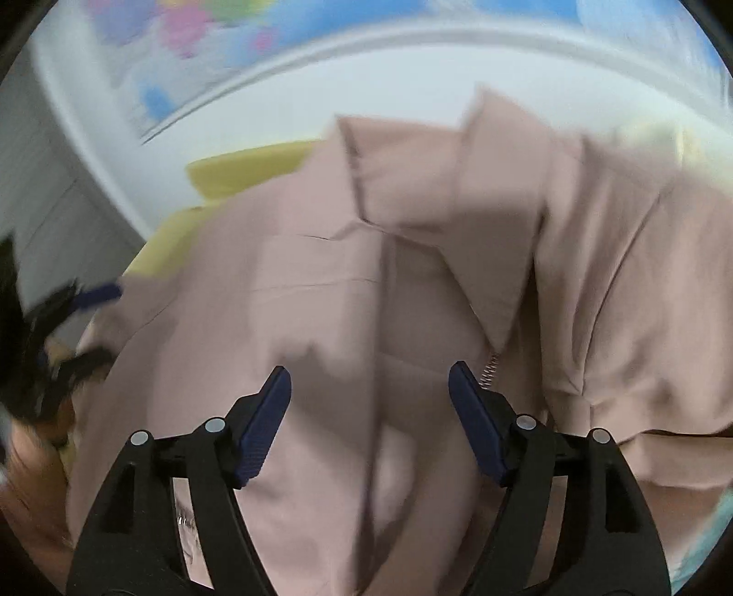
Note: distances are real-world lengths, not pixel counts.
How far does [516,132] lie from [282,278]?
0.513 feet

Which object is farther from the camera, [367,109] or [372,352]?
[367,109]

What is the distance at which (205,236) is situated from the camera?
8.25 inches

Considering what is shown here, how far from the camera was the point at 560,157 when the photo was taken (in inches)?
3.44

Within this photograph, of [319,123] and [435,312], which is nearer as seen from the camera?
[435,312]

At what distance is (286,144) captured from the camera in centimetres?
28.1

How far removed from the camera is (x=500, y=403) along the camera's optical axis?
7.8cm

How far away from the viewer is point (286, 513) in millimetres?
99

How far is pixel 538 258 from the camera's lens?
0.325 feet

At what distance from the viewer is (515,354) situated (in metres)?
0.114

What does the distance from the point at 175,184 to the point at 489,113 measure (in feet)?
2.066

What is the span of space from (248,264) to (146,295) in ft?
0.369

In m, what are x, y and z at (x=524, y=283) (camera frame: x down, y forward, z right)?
(-0.007, 0.108, 0.067)

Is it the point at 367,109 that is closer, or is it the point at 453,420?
the point at 453,420

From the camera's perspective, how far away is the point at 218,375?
14.8cm

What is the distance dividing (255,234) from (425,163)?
0.131 m

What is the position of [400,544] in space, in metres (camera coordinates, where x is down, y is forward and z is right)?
(0.102, 0.086, 0.014)
